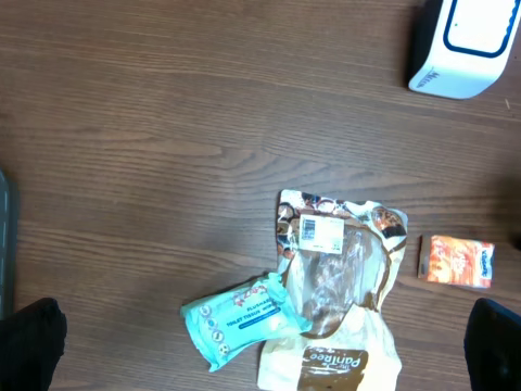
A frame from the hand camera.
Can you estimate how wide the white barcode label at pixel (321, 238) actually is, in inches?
1.9 in.
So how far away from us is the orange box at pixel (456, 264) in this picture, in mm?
402 mm.
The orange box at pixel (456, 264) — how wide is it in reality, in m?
0.051 m.
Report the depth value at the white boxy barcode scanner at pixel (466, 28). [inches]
15.0 in.
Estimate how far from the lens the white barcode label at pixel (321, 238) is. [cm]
39.6 cm.
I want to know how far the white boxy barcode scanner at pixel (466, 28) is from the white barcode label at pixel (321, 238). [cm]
27.8 cm.
